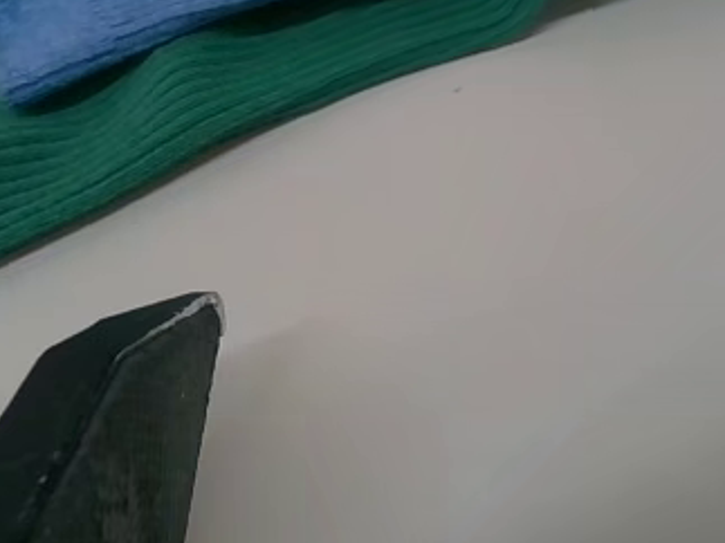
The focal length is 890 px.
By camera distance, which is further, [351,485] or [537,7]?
[537,7]

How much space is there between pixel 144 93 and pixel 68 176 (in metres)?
0.018

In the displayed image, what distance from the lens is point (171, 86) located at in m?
0.149

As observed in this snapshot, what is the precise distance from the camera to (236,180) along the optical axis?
148mm

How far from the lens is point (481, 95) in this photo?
0.155 m

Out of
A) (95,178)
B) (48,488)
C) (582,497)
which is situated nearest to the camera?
(48,488)

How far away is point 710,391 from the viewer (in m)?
0.107

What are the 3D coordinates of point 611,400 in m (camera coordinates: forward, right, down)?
(0.108, 0.031, 0.016)

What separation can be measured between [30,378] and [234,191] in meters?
0.074

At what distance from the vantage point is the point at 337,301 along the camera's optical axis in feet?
0.410

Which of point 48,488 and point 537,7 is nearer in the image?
point 48,488

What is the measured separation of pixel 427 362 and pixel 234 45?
2.77 inches

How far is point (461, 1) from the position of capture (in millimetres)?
159

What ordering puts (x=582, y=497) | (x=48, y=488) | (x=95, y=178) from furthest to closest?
(x=95, y=178) > (x=582, y=497) > (x=48, y=488)

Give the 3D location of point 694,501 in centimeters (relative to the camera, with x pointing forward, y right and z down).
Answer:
(9.7, 3.7, 2.6)

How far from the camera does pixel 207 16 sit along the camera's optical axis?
154mm

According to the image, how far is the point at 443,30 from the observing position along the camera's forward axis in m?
0.158

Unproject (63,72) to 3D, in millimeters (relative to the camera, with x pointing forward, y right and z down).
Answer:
(154, -50, -34)

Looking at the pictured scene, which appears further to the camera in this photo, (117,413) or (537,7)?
(537,7)

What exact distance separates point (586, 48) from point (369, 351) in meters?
0.078

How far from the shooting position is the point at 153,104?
14.9cm

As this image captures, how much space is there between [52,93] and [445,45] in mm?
70
